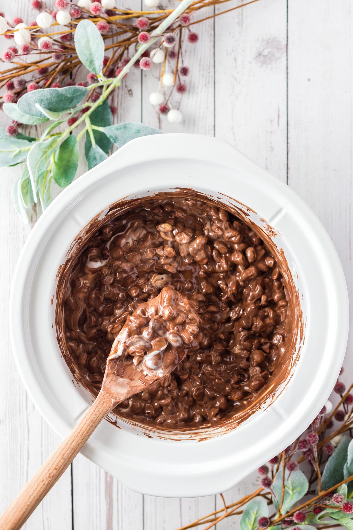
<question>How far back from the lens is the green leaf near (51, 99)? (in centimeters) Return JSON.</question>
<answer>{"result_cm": 56.5}</answer>
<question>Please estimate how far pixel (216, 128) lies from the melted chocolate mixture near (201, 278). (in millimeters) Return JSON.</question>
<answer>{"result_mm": 157}</answer>
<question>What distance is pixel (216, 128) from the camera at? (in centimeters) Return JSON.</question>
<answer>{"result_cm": 61.5}</answer>
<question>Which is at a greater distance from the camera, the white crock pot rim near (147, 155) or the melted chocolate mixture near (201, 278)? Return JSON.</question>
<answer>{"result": "melted chocolate mixture"}</answer>
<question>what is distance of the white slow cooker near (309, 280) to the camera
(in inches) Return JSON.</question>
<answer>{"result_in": 20.1}</answer>
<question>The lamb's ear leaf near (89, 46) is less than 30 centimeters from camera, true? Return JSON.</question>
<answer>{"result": false}</answer>
